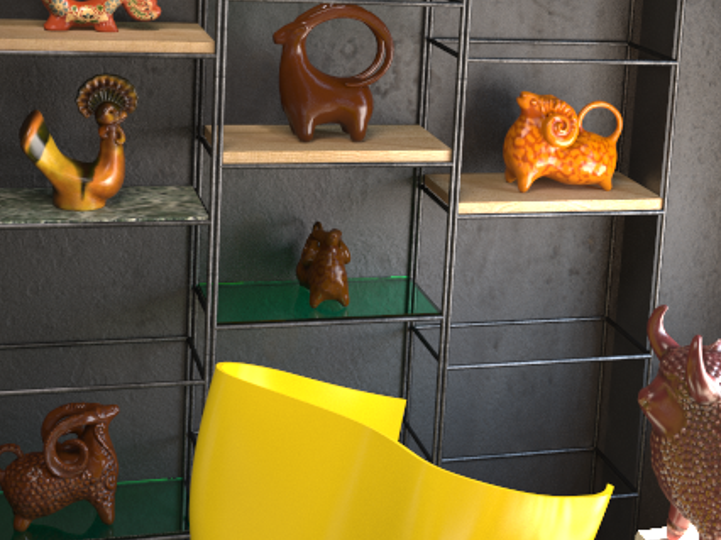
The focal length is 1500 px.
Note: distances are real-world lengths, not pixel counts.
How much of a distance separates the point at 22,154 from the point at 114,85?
286 mm

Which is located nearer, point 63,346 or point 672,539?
point 672,539

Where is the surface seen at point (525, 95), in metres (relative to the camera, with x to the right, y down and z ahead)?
(0.36, -0.38, 3.24)

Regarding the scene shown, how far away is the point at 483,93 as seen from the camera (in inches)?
133

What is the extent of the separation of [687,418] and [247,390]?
2.36ft

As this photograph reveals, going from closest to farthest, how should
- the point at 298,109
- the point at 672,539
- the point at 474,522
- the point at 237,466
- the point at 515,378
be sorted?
the point at 474,522
the point at 237,466
the point at 672,539
the point at 298,109
the point at 515,378

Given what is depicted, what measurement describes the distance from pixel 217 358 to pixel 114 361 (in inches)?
8.8

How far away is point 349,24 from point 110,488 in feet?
3.59

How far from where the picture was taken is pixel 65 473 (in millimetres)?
3180

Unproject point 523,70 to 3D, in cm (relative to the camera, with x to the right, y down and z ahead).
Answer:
(37, -46, 339)

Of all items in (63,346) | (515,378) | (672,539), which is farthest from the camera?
(515,378)

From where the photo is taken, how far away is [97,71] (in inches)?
125

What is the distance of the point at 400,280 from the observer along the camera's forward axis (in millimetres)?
3435

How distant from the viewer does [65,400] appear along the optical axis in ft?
11.1

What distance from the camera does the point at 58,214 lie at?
302 cm

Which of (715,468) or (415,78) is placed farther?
(415,78)

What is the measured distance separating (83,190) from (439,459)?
0.96 m

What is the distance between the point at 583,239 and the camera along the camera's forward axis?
3554mm

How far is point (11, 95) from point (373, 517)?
55.1 inches

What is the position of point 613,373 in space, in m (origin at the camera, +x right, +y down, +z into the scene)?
(0.62, 0.25, 3.66)

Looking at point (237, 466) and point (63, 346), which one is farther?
point (63, 346)

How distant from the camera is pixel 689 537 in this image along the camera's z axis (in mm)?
2693

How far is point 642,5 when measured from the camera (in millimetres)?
3411
